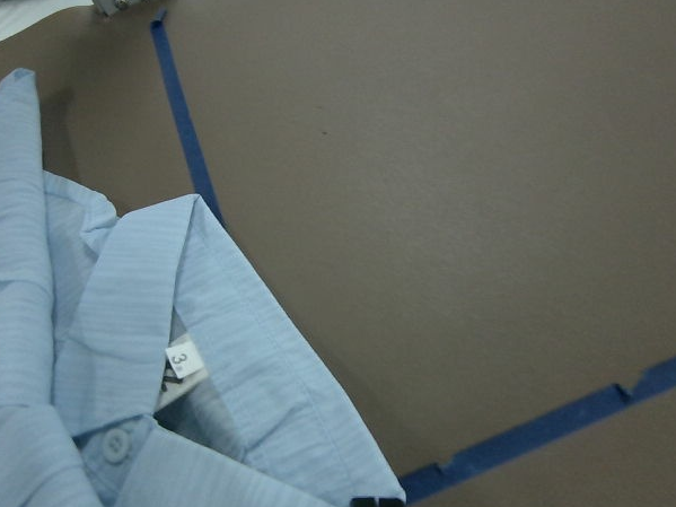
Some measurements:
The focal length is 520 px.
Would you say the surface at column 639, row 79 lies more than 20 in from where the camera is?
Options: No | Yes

No

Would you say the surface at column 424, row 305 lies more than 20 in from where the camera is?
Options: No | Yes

No

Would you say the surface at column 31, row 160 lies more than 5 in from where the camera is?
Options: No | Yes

Yes

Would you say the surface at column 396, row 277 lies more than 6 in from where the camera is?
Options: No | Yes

Yes

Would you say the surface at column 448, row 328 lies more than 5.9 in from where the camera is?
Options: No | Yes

Yes

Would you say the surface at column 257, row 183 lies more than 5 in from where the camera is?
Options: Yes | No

Yes

